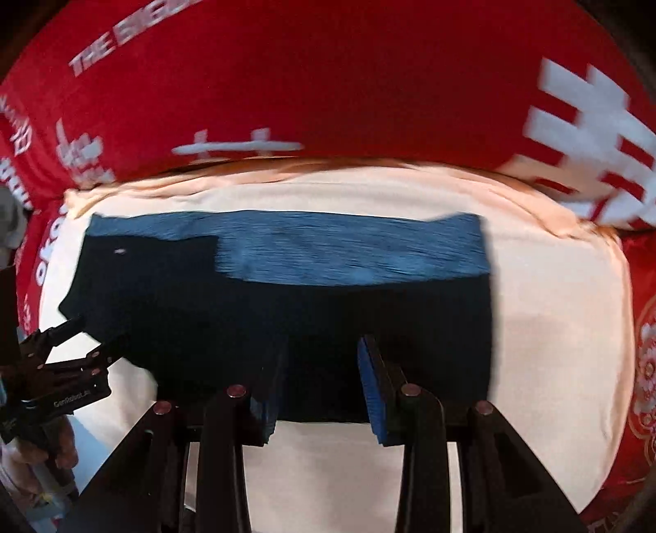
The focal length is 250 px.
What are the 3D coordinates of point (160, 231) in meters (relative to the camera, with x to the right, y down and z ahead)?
(-0.201, -0.059, 0.266)

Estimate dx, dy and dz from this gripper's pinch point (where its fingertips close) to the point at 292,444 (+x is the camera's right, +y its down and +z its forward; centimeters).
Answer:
(-2.8, 11.3, 6.2)

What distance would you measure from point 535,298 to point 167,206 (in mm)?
486

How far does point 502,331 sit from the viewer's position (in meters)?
0.196

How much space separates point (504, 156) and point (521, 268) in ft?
0.383

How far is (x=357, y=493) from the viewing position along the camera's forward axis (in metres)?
0.171

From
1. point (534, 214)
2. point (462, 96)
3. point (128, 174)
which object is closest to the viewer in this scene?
point (462, 96)

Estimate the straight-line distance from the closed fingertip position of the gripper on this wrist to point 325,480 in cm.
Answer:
15.7

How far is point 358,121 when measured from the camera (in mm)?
190

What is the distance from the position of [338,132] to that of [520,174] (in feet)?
0.658

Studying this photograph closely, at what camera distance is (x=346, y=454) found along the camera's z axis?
0.600 ft

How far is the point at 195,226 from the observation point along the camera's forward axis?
258 millimetres

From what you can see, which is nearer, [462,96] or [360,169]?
[462,96]

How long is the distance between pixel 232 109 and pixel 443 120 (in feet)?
0.622

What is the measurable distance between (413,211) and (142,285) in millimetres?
319

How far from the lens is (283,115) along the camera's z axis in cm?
19.3

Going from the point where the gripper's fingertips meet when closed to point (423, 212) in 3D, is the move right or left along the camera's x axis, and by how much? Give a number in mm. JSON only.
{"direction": "right", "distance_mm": 101}

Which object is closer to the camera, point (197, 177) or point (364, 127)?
point (364, 127)

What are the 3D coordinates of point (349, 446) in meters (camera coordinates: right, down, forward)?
(0.023, 0.146, 0.184)

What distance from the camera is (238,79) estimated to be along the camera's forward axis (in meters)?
0.161

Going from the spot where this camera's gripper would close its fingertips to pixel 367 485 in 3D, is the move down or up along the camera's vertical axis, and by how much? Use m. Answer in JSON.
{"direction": "down", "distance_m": 0.153}

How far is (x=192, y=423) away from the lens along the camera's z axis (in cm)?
6.1

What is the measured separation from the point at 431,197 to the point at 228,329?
23.6 centimetres

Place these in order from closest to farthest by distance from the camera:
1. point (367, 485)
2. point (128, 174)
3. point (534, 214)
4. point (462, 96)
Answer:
point (462, 96), point (367, 485), point (534, 214), point (128, 174)

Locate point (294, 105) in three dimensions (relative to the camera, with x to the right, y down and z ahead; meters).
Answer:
(-0.024, -0.150, 0.182)

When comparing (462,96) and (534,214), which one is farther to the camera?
(534,214)

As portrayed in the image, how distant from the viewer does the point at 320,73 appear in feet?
0.492
